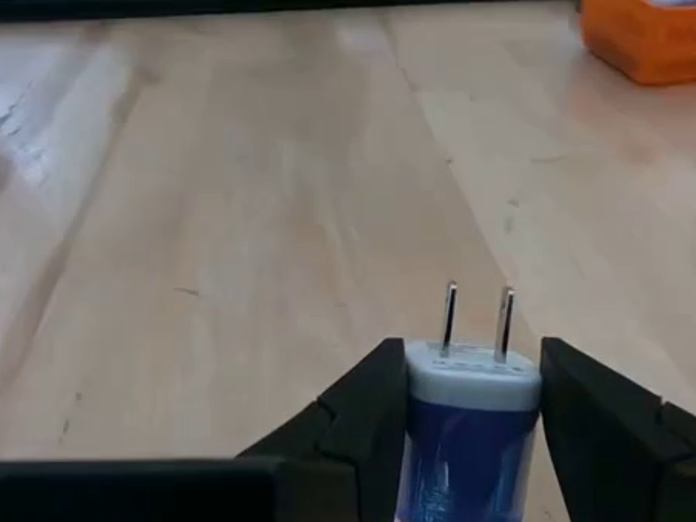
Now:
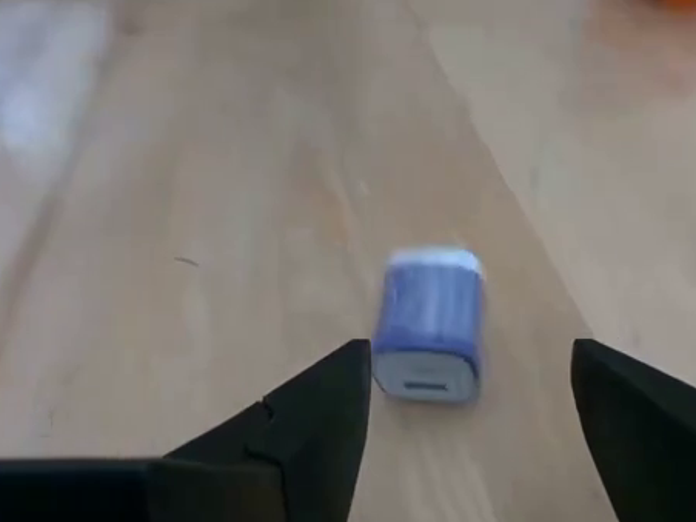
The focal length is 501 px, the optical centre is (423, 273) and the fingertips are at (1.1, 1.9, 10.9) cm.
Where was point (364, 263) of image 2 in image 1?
[352, 301]
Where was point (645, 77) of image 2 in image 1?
[610, 144]
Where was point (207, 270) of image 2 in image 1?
[210, 301]
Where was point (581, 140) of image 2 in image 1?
[550, 198]
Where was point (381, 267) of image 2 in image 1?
[368, 305]
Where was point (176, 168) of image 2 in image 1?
[186, 208]
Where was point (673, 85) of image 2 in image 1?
[635, 153]
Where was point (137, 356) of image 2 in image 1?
[147, 375]
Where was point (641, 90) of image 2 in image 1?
[606, 155]
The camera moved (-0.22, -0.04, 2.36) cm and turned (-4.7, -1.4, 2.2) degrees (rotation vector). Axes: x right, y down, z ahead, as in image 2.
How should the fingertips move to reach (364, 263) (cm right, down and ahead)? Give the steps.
Match in image 1: (352, 301)
Lens distortion: small
Corrected for the turn = (352, 301) rotated by (4.7, 1.4, -2.2) degrees = (365, 262)
Shift in x = 365 - 364 = 1 px, too small to triangulate
Estimated depth ≈ 18.4 cm
Right of the camera = (x - centre x) * depth / focal length = (364 - 423) * 18.4 / 501 = -2.2 cm
Down from the camera = (y - centre y) * depth / focal length = (263 - 273) * 18.4 / 501 = -0.4 cm
From the fingertips = (right, down, depth) - fingertips = (-2.2, -0.4, 18.4) - (1.1, 1.9, 10.9) = (-3.3, -2.3, 7.5) cm
Between the fingers? no
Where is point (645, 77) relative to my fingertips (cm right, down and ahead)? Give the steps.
Match in image 1: (610, 144)
Lens distortion: small
Corrected for the turn = (610, 144) rotated by (4.7, 1.4, -2.2) degrees = (623, 90)
Shift in x = 623 - 645 = -22 px
Pixels from centre = 623 - 423 = 200 px
Depth = (focal length * move right - pixels from centre * move ahead) / shift = (501 * (-0.22) - 200 * 2.36) / (-22) = (-110.22 - 472) / (-22) = -582.22 / (-22) = 26.5 cm
Right of the camera ≈ 11.9 cm
Down from the camera ≈ -10.4 cm
From the fingertips = (right, down, depth) - fingertips = (11.9, -10.4, 26.5) - (1.1, 1.9, 10.9) = (10.8, -12.3, 15.6) cm
Between the fingers? no
